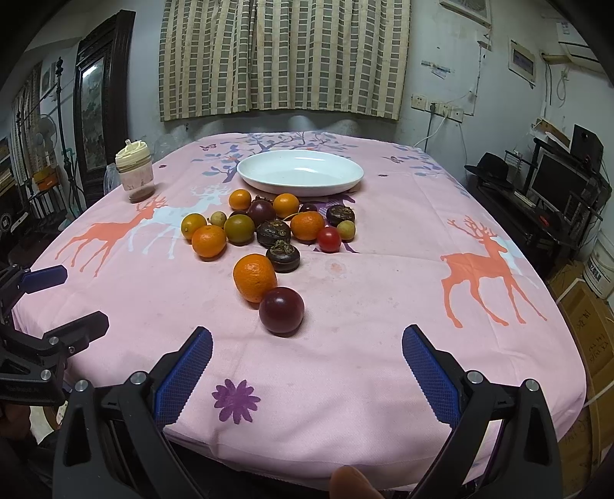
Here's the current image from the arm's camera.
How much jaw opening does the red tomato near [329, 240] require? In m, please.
Side to side, the width of the red tomato near [329, 240] is about 0.030 meters.
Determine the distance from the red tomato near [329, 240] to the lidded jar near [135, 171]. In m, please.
From the red tomato near [329, 240] to the lidded jar near [135, 171] it is 0.414 meters.
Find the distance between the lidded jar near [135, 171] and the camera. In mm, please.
Seen from the camera, the lidded jar near [135, 171] lies at a depth of 358 millimeters.
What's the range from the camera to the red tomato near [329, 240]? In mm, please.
In camera coordinates, the red tomato near [329, 240] has a depth of 276 millimeters.
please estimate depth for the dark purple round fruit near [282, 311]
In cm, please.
The dark purple round fruit near [282, 311] lies at roughly 18.0 centimeters from the camera.
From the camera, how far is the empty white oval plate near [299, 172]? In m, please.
In this image, the depth of the empty white oval plate near [299, 172] is roughly 0.497 meters.
